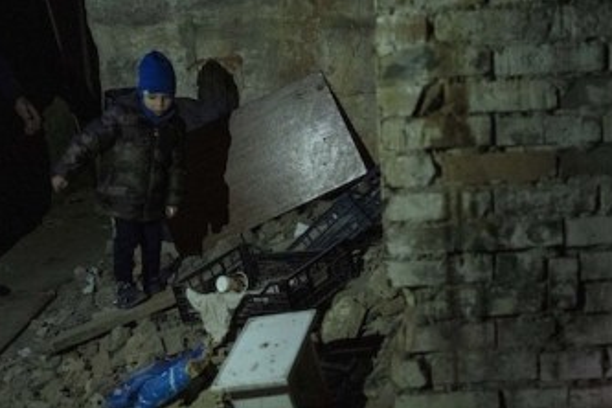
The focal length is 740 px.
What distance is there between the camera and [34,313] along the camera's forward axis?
5.45 metres

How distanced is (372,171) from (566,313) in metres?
2.55

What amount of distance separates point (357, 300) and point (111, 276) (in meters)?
2.33

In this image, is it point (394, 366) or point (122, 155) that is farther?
point (122, 155)

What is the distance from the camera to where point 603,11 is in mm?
2166

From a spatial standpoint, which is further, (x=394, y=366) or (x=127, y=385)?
(x=127, y=385)

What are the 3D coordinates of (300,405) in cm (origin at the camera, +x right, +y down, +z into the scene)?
(-1, 82, 321)

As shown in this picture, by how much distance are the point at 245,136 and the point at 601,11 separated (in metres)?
3.48

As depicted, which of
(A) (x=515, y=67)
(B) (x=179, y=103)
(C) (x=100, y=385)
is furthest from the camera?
(B) (x=179, y=103)

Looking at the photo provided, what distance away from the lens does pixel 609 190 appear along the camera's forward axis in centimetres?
231

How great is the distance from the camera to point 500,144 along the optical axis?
2.33 m

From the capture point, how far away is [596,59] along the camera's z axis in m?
2.20

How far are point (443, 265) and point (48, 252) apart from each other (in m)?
4.92

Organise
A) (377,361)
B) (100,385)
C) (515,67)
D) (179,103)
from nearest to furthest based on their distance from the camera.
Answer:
(515,67) → (377,361) → (100,385) → (179,103)

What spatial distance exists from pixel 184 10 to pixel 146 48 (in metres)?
0.40

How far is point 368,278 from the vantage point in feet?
14.0

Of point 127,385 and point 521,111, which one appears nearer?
point 521,111

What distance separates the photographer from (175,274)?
17.3ft

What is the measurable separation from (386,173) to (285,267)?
7.16 feet

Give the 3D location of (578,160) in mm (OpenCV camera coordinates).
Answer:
(882, -136, 2299)

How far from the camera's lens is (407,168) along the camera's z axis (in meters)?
2.38

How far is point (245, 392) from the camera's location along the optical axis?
3105mm

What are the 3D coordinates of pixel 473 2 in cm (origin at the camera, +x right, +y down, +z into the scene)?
(52, -63, 222)
